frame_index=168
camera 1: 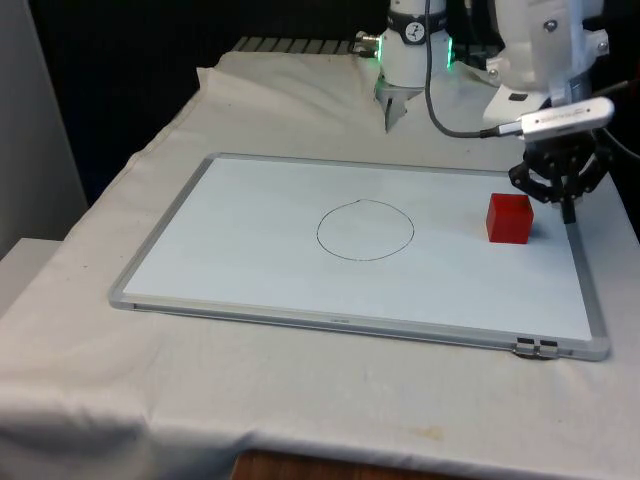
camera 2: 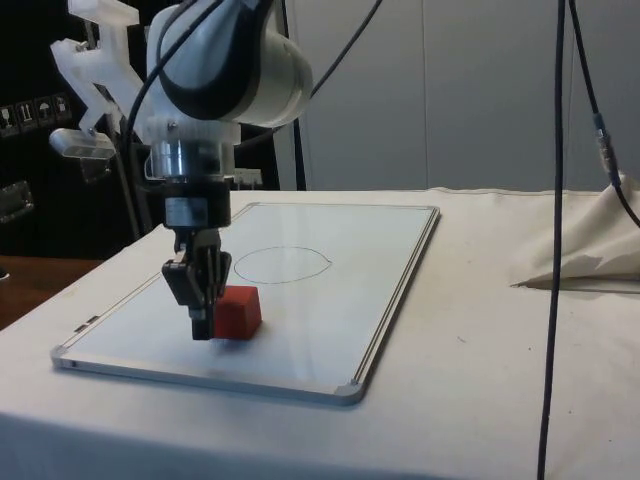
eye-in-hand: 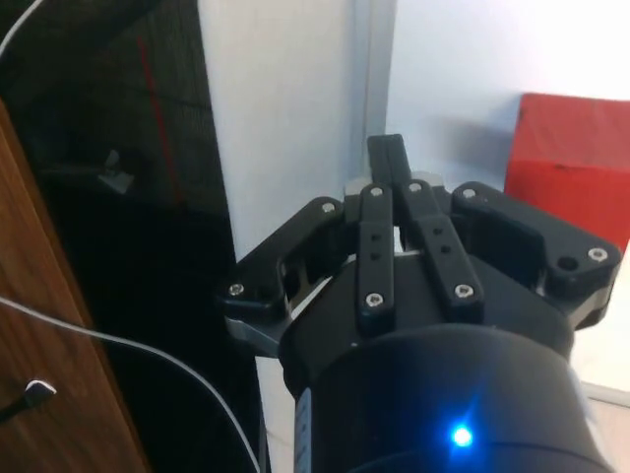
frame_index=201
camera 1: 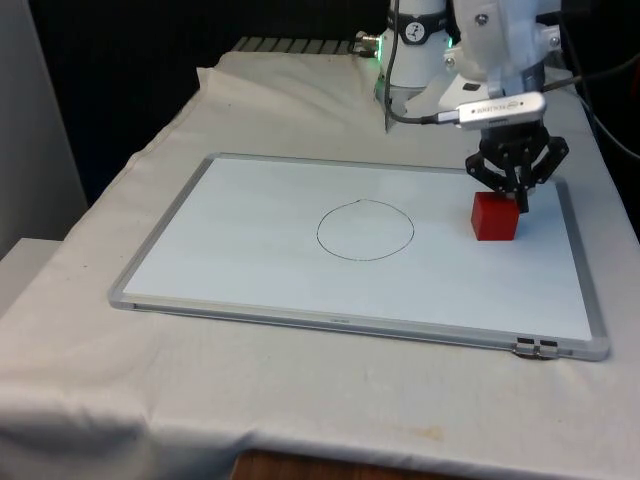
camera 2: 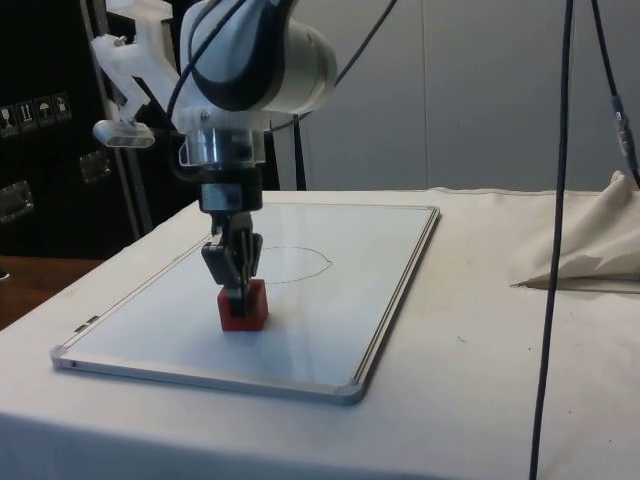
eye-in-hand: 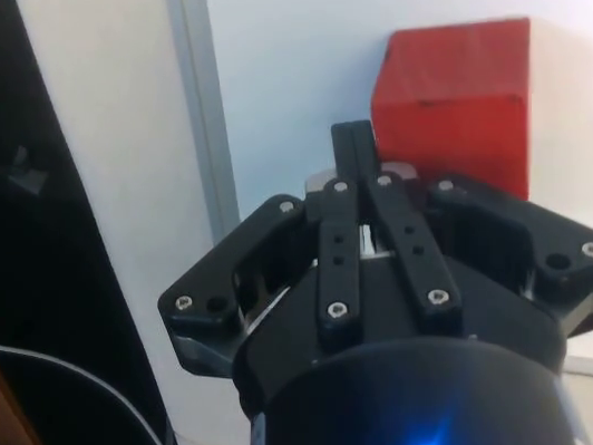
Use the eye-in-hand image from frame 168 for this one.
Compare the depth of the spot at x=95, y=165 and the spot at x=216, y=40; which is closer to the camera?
The spot at x=216, y=40
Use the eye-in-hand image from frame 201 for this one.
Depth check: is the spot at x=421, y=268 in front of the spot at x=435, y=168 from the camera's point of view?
Yes
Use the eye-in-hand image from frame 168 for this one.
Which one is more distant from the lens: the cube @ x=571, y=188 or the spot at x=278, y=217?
The spot at x=278, y=217
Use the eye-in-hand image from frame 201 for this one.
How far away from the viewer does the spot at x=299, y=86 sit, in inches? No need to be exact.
Approx. 12 inches
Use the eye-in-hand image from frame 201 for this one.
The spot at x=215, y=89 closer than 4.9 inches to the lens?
No
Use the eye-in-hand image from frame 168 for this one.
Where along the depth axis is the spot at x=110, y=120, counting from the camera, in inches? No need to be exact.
Approx. 55 inches
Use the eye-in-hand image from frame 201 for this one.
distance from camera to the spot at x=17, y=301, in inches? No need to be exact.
Approx. 55 inches
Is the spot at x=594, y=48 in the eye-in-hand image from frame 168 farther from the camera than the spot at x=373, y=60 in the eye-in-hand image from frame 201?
No
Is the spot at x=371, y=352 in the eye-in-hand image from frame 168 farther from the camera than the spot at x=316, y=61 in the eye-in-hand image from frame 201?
No
